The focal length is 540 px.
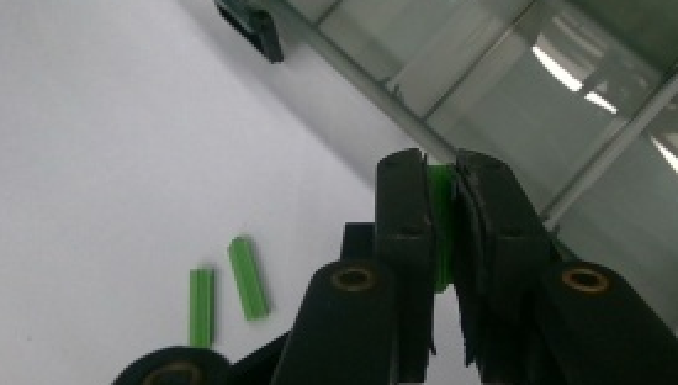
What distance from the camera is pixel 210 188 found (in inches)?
7.03

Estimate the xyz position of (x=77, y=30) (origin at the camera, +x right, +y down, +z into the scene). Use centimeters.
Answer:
(-9.2, -5.8, 19.9)

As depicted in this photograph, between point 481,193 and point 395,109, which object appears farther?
point 395,109

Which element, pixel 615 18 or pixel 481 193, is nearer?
pixel 481 193

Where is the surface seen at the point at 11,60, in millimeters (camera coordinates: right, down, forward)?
(-117, -48, 204)

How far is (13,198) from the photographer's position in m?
0.20

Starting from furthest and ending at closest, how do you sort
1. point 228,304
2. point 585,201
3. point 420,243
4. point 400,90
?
point 228,304 > point 585,201 > point 400,90 > point 420,243

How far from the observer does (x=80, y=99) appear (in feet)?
0.64

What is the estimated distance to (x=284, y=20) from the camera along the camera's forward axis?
0.14 m

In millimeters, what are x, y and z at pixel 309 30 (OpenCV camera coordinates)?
(-7, -40, 134)

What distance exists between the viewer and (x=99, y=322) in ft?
0.59

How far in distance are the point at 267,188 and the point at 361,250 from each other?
0.09 metres

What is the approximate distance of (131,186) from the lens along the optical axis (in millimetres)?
185

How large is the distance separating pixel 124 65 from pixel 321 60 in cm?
7.0

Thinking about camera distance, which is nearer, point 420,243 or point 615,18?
point 420,243

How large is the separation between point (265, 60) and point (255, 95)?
12mm

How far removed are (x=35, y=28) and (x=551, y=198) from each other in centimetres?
18.8

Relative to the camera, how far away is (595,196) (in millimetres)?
149

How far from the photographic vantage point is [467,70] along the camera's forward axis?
16.3 cm

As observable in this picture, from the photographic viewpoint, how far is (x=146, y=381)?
0.06 metres

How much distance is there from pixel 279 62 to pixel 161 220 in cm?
6.4

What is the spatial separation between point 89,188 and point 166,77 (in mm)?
45

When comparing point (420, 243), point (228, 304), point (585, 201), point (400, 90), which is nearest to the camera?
point (420, 243)
